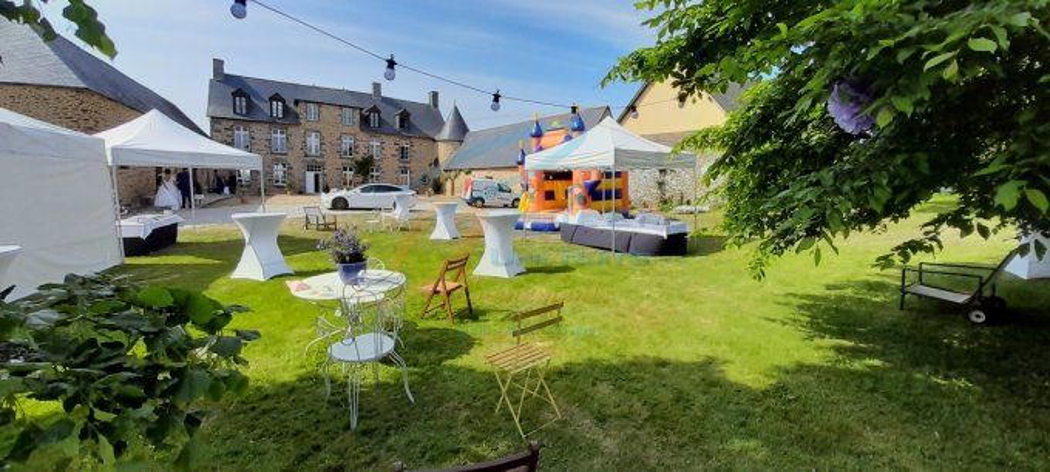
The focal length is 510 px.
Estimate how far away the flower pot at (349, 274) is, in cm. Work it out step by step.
Edges: (337, 269), (365, 269)
True size ≈ 24.4 cm
Apparent size = 365 − 337 = 28 px
Depth = focal length × true size / apparent size = 510 × 24.4 / 28 = 444.4 cm
